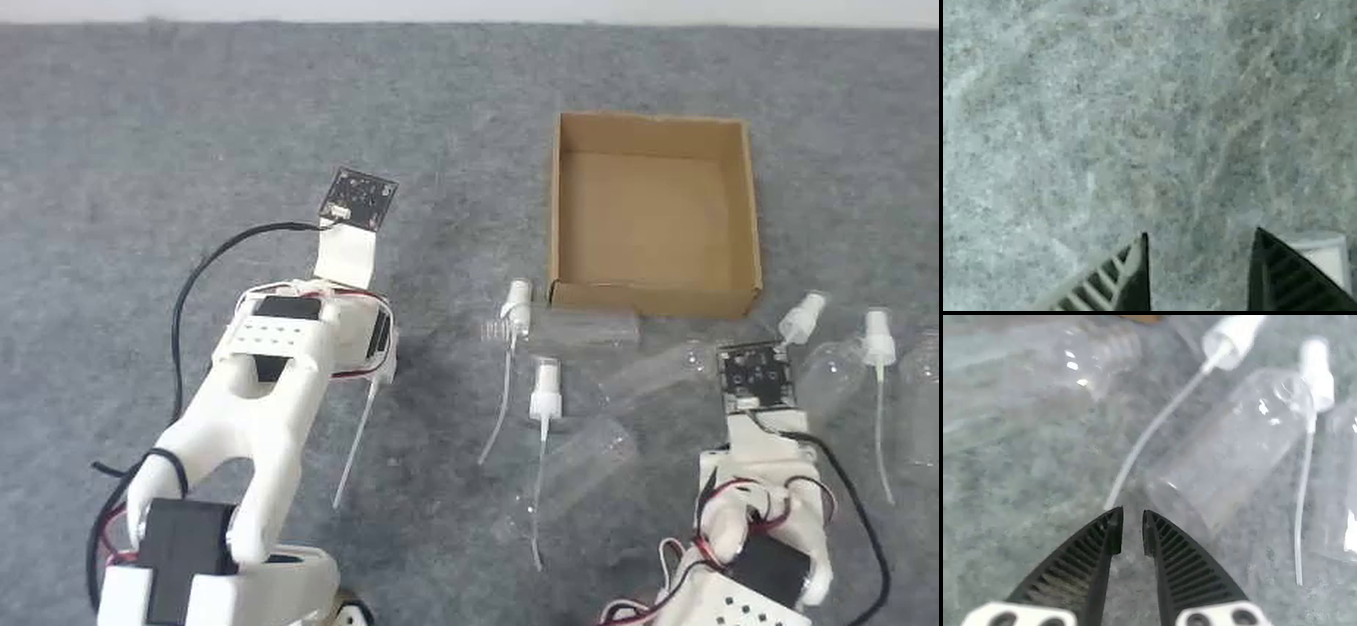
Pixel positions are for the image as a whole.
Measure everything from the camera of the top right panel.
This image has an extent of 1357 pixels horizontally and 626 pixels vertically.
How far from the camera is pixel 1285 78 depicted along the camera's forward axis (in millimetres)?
125

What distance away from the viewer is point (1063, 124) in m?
0.133

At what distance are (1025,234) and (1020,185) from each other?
1.1cm

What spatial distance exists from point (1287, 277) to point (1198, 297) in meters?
0.022

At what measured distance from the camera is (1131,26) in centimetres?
13.0

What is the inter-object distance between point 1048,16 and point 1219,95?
0.040m

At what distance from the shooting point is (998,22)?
13.5 cm

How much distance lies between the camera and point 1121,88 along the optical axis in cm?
13.1

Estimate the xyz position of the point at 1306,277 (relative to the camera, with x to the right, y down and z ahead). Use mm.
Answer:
(31, 24, 116)

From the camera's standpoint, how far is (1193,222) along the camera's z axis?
0.129 metres

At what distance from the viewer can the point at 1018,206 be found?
13.5 cm

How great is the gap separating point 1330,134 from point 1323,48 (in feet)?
0.058

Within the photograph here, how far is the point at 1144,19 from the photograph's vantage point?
0.425 feet

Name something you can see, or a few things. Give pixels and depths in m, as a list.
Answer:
- tabletop (1192,23): 0.128 m

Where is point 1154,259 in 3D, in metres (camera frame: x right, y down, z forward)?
(0.001, 0.022, 0.130)
